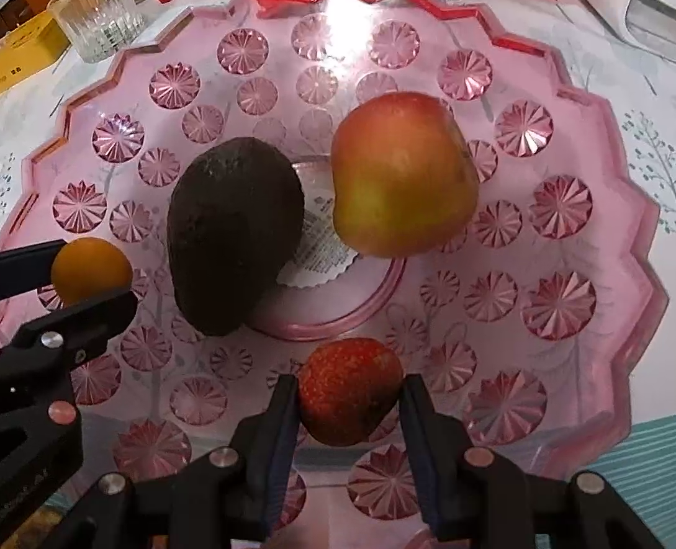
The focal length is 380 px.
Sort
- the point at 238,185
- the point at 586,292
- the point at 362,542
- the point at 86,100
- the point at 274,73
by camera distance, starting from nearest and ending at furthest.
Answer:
the point at 362,542
the point at 586,292
the point at 238,185
the point at 86,100
the point at 274,73

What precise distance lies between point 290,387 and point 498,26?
18.8 cm

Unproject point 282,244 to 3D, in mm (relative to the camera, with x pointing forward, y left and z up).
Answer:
(142, 21, 11)

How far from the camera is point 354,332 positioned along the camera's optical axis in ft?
0.539

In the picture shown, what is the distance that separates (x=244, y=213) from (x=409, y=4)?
5.71 inches

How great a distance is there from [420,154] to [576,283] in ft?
0.239

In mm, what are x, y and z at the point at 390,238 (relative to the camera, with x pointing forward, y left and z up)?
(135, -19, 13)

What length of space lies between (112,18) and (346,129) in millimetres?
317

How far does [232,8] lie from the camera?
173mm

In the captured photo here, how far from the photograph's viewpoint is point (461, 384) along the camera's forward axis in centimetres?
12.4

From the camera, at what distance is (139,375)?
0.135 m

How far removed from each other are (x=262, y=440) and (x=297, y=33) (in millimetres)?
204

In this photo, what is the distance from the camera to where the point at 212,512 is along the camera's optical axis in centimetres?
6.1

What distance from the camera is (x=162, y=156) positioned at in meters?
0.182

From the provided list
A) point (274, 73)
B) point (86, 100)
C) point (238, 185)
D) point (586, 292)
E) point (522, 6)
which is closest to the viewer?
point (586, 292)

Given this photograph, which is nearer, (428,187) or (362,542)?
(362,542)

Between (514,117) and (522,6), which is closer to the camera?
(514,117)

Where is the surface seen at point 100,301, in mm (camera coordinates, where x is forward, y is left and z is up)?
(109, 80, -9)

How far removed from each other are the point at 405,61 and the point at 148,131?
0.470 ft

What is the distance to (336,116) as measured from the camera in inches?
7.75

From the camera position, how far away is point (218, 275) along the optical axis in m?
0.135

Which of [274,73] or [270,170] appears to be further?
[274,73]

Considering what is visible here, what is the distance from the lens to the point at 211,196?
0.133 meters
